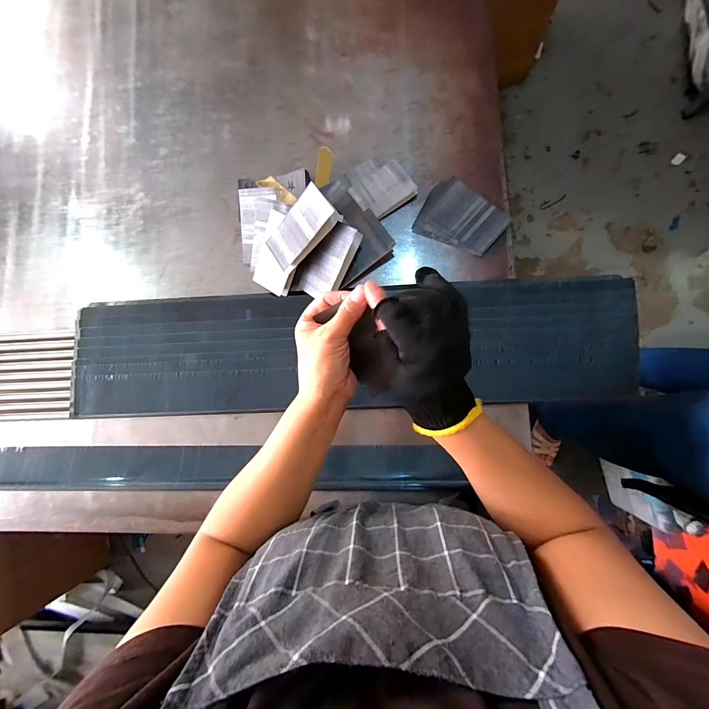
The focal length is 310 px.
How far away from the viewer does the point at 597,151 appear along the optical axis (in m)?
1.237

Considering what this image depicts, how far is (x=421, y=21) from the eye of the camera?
524 millimetres

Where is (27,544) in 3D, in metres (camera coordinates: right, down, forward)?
(-1.020, 0.593, 0.975)

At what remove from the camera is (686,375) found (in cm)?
80.2

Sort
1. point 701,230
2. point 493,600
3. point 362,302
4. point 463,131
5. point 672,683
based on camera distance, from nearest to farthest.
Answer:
point 672,683 → point 493,600 → point 362,302 → point 463,131 → point 701,230

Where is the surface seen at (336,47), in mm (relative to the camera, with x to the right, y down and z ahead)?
(-31, -536, 545)

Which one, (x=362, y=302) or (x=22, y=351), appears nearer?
(x=362, y=302)

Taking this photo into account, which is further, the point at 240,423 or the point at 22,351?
the point at 22,351

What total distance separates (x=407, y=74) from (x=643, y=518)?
138.1 cm

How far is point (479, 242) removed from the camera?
49.2 centimetres

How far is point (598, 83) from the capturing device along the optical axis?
3.951ft

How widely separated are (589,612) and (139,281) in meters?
0.718

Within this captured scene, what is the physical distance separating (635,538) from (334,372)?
1.485 metres

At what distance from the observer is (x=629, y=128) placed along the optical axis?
4.033 ft

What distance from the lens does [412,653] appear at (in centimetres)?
17.0

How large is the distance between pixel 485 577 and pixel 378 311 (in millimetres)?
214

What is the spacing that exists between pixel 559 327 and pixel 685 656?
38.0cm

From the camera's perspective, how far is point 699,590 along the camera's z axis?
3.127ft

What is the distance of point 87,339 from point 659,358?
1462 millimetres

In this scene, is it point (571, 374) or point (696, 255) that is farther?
point (696, 255)

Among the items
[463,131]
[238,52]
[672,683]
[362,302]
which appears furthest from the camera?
[238,52]

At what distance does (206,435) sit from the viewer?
524 millimetres

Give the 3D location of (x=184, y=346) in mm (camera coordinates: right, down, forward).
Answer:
(-279, -13, 513)
